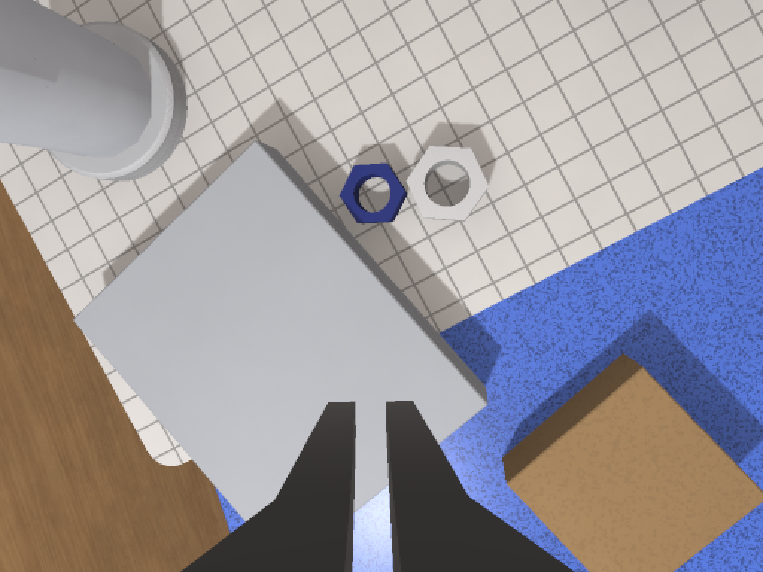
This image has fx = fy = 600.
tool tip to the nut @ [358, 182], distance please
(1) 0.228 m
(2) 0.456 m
(1) 0.228 m
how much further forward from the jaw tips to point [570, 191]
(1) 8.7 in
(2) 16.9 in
(1) 8.7 in
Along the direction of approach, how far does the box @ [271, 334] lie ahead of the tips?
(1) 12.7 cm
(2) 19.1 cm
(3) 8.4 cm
(2) 19.1 cm
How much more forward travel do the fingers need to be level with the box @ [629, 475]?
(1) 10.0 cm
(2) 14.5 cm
(2) 14.5 cm
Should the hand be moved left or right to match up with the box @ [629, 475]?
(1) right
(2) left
(1) right
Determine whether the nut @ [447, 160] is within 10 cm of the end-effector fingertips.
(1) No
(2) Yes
(1) No
